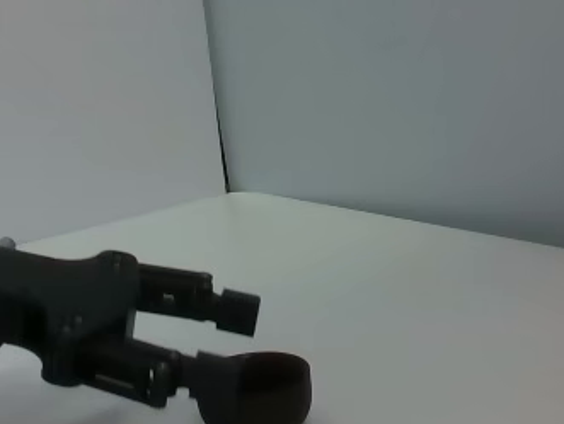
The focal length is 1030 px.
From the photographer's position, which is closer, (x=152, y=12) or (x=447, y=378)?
(x=447, y=378)

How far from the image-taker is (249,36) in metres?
0.91

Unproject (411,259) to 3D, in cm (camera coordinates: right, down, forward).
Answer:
(8.6, 3.2, 70.1)

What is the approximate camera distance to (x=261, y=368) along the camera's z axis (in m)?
0.44

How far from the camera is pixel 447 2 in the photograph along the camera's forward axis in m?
0.73

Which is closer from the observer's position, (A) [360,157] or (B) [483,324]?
(B) [483,324]

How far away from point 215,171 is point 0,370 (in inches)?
16.88

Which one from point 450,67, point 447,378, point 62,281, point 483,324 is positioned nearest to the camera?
point 62,281

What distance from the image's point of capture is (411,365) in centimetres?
51.9

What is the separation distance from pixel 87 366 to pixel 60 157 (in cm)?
48.3

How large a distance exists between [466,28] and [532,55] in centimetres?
5.7

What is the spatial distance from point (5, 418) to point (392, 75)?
16.42 inches

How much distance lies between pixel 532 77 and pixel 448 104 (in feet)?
0.25

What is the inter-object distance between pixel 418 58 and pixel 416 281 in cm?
19.5

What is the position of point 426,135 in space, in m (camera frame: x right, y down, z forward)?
(0.108, -0.057, 0.782)

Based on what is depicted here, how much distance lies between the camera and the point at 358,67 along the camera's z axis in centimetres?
81.9

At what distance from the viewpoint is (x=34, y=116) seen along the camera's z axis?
85.5 centimetres

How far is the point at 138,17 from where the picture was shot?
0.90 m

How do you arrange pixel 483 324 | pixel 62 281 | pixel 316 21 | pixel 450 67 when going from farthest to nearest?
pixel 316 21 > pixel 450 67 > pixel 483 324 > pixel 62 281

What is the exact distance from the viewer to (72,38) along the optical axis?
2.836 ft

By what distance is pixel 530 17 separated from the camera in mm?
683

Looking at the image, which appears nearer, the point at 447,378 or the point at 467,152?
the point at 447,378

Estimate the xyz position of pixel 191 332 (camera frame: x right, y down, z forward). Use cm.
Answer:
(-5.3, 7.1, 60.3)
